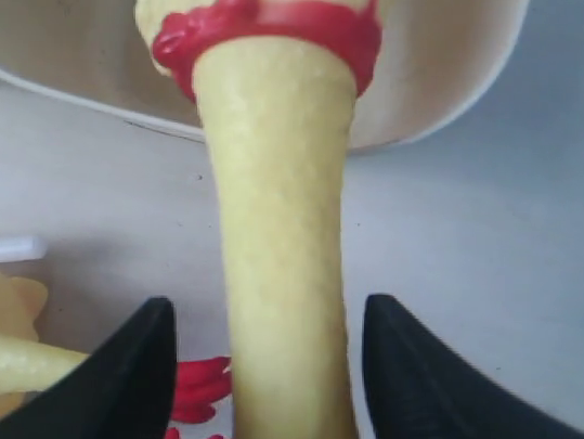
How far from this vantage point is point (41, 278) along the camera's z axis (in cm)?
27.9

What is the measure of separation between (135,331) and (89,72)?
0.207m

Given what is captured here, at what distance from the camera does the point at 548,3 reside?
0.995ft

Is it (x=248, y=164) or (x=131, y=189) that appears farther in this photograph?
(x=131, y=189)

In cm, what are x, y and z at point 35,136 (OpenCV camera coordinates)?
(-13.6, -4.4, 27.8)

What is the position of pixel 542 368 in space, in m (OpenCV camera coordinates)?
(0.135, 0.080, 0.303)

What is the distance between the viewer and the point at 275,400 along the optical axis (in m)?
0.109

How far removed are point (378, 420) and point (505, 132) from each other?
0.234 metres

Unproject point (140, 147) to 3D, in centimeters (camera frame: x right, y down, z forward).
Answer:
(-8.2, -3.8, 28.3)

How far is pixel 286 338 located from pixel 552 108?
25.7 centimetres

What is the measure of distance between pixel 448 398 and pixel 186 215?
223mm

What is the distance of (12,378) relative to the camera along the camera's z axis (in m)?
0.188

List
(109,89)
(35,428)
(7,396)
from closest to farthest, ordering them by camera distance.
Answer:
(35,428), (7,396), (109,89)

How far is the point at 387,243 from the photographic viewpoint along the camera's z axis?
0.968 ft

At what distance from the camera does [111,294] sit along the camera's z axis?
282 millimetres

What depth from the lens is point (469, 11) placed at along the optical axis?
0.190 metres

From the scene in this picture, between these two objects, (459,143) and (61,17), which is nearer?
(61,17)

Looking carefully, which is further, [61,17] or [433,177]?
[433,177]

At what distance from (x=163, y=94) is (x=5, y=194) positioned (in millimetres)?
98

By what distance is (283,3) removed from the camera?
0.123 metres

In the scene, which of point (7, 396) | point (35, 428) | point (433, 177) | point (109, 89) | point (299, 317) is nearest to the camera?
point (35, 428)

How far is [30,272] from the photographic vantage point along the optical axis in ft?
0.913

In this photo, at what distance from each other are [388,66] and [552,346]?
176mm
